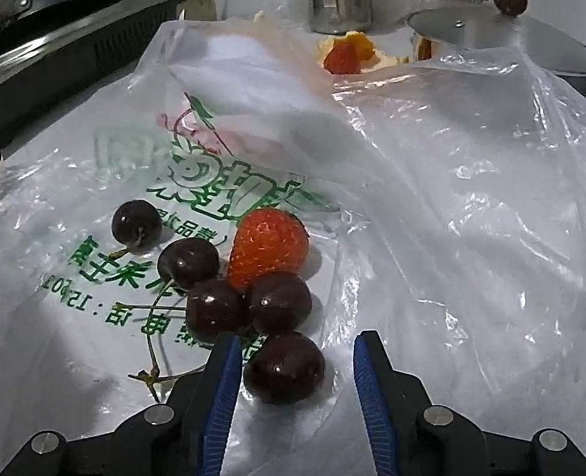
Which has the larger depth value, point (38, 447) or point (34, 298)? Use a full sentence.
In terms of distance to the camera, between point (38, 447) and point (34, 298) the larger belongs to point (34, 298).

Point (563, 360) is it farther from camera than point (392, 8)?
nope

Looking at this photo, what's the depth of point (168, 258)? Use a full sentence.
The distance between the lens and point (168, 258) is 16.9 cm.

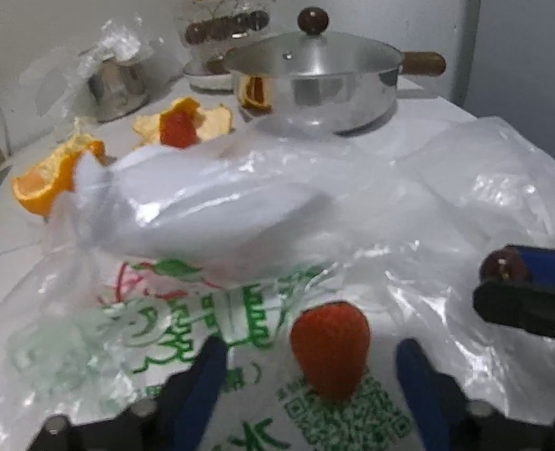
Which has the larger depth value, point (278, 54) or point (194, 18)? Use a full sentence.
In terms of distance to the camera, between point (278, 54) and point (194, 18) the larger belongs to point (194, 18).

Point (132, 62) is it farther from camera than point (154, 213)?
yep

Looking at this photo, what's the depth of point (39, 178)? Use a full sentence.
The distance between the lens and point (39, 178) is 21.7 cm.

